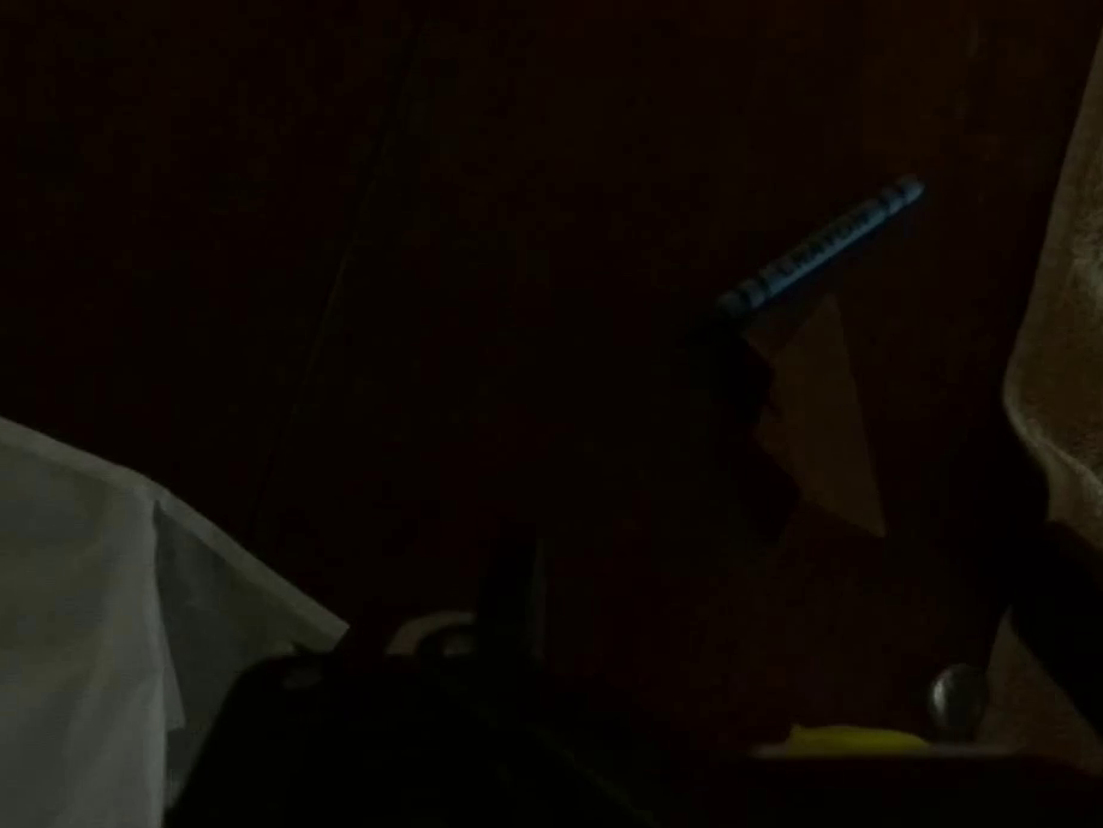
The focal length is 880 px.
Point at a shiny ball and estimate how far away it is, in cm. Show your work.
Pixel: (958, 701)
Edge pixels: (926, 703), (985, 703)
Size in the image = 985 - 926 = 59 px
Physical size ≈ 1.7 cm
Depth = focal length · physical size / size in the image = 880 · 1.7 / 59 = 25.4 cm
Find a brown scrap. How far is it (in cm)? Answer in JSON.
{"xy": [823, 420], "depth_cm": 21.5}
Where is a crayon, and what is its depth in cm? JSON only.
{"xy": [823, 248], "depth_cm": 24.3}
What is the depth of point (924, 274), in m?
0.254
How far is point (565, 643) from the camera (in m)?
0.222
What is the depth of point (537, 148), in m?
0.228
